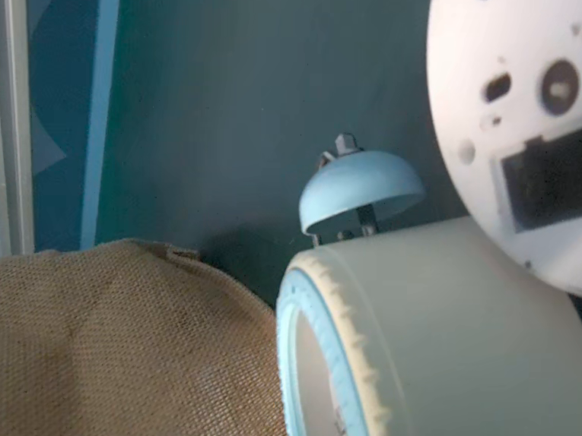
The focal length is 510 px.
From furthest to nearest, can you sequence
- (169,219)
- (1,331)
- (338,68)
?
(169,219) > (1,331) > (338,68)

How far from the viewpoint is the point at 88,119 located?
1.937 ft

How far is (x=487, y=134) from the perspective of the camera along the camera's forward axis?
0.10 metres

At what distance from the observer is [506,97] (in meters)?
0.10

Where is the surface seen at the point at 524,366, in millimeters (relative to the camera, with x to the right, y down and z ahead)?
(44, 26, 88)

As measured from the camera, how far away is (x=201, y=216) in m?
0.36

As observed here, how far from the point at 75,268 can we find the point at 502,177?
26.2 centimetres

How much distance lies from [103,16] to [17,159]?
6.78 inches

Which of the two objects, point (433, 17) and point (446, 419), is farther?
point (433, 17)

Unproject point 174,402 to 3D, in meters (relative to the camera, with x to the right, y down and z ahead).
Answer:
(-0.046, 0.074, 0.232)

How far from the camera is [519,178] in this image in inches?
3.69

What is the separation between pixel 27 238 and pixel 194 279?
1.492 ft

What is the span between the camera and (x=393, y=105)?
178mm

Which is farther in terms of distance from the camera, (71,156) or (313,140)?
(71,156)

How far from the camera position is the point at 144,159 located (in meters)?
0.48

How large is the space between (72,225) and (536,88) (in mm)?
677

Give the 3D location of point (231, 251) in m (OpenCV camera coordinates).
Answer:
(-0.031, 0.019, 0.322)

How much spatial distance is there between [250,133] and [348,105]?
9.1 centimetres

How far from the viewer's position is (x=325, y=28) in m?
0.21

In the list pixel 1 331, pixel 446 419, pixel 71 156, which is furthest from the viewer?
pixel 71 156

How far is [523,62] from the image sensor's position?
0.09m

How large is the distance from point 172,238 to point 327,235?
0.29 meters

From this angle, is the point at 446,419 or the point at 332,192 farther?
the point at 332,192
